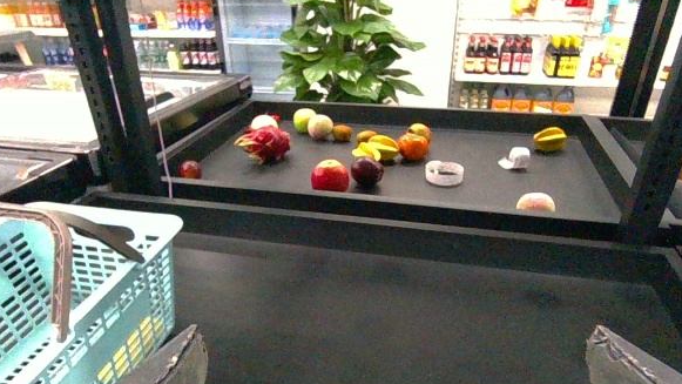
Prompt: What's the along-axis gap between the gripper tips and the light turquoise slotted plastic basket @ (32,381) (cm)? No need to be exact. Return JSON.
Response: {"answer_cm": 21}

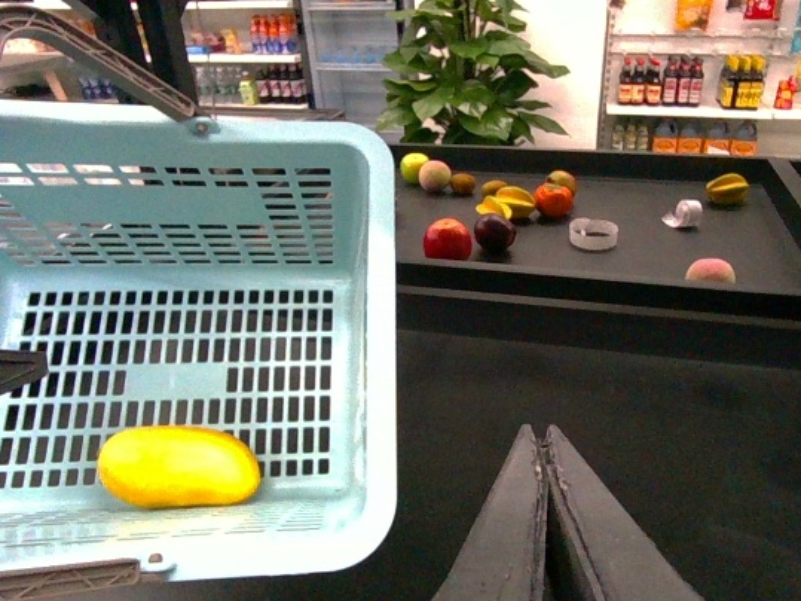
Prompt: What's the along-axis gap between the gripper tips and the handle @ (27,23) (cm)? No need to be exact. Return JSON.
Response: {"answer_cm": 24}

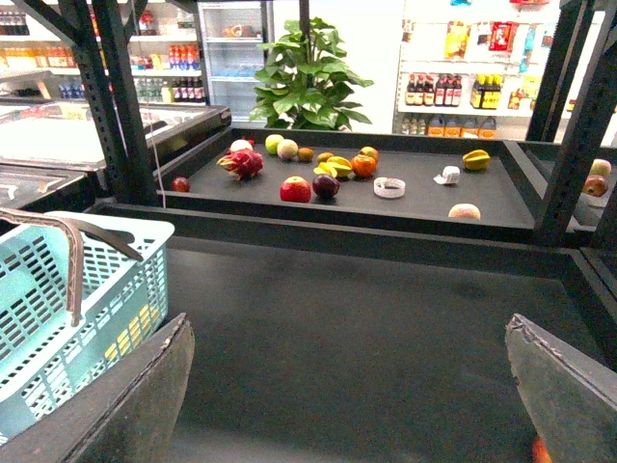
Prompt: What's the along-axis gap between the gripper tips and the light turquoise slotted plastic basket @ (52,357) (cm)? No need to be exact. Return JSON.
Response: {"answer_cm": 22}

